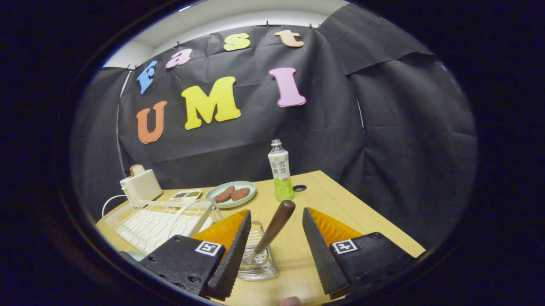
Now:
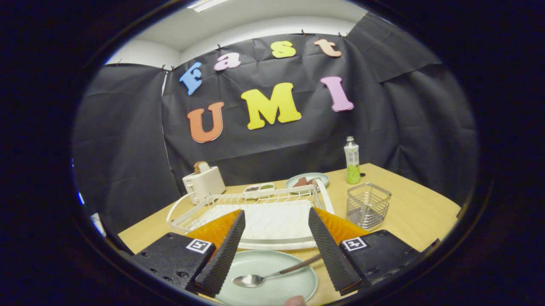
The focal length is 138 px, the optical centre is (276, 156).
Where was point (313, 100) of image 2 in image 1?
[257, 95]
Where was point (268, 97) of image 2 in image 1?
[207, 94]
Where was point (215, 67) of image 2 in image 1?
[167, 64]
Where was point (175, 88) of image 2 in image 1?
[132, 87]
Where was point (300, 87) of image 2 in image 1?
[244, 81]
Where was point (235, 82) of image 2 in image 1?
[179, 79]
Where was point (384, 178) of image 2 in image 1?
[329, 197]
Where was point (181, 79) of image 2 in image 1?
[138, 78]
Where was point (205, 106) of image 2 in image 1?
[151, 105]
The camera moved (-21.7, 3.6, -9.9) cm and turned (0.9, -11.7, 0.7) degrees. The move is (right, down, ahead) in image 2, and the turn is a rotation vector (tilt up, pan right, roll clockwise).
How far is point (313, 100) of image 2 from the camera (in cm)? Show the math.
Same point in image 1: (257, 95)
Lens distortion: too large to triangulate
Estimated depth ~ 81.0 cm
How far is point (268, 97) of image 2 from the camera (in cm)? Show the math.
Same point in image 1: (207, 94)
Lens distortion: too large to triangulate
Estimated depth ~ 83.1 cm
